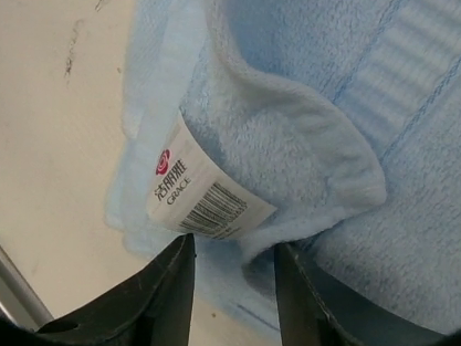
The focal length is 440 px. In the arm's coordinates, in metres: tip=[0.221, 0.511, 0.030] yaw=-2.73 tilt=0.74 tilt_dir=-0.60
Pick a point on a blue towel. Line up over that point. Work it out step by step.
Blue towel: pixel (353, 62)
Going straight down, the gripper lands at: (236, 243)
Gap right in the image ≈ 0.036 m
Gap up in the image ≈ 0.061 m
Image right, in the arm's axes = (cos(yaw), sin(yaw)) = (cos(-2.73), sin(-2.73)) = (-0.916, -0.400)
Image up, in the arm's axes = (-sin(yaw), cos(yaw)) = (0.400, -0.916)
Move = gap right × image right + gap up × image up = 0.036 × (-0.916, -0.400) + 0.061 × (0.400, -0.916) = (-0.009, -0.070) m
Target = tip + move = (0.221, 0.511) + (-0.009, -0.070) = (0.212, 0.441) m
Distance to move = √((-0.009)² + (-0.070)²) = 0.071 m
Lined up before the move (within 0.02 m)? 0.071 ≥ 0.02, so no
